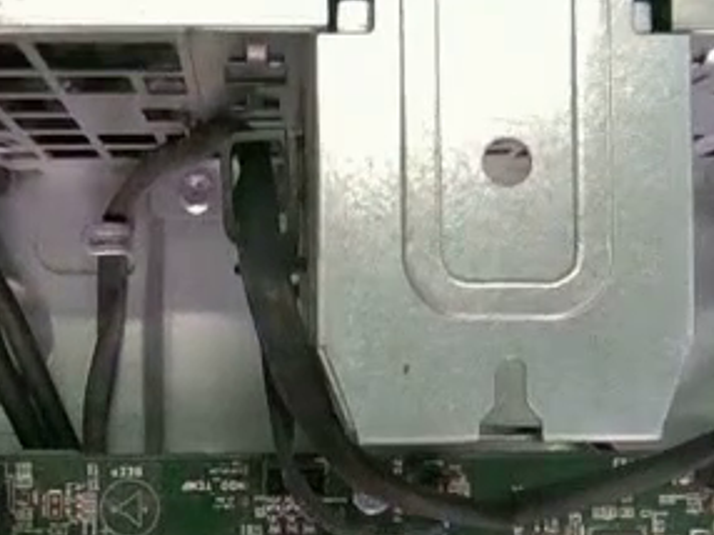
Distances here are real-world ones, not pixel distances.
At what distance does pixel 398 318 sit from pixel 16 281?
0.402 feet

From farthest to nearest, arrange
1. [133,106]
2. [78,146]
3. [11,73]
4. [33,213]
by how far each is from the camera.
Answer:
[33,213] → [78,146] → [133,106] → [11,73]

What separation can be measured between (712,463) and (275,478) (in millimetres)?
89

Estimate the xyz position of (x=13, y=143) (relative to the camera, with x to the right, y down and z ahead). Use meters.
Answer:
(-0.068, -0.025, 0.193)

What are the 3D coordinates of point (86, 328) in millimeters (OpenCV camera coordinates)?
(-61, 14, 218)

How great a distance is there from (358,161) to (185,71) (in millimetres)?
36

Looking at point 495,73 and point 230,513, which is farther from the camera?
point 230,513

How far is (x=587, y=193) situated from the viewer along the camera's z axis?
131mm

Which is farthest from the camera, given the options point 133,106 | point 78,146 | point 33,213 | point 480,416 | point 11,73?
point 33,213

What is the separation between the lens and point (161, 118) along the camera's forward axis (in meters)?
0.18

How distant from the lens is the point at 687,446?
0.674 feet

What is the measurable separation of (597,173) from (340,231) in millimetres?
34

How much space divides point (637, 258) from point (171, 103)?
0.08 m

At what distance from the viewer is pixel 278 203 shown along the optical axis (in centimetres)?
14.3

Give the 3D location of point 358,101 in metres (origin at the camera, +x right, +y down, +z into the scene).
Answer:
(0.000, -0.021, 0.129)

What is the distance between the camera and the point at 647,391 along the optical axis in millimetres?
129

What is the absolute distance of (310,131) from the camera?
133 millimetres

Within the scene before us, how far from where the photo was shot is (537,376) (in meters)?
0.13

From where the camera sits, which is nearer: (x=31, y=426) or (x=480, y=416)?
(x=480, y=416)

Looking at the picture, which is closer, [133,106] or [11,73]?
[11,73]

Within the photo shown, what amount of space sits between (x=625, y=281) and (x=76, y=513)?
0.411ft

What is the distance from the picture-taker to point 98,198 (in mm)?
221

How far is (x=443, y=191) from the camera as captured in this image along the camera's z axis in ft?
0.42
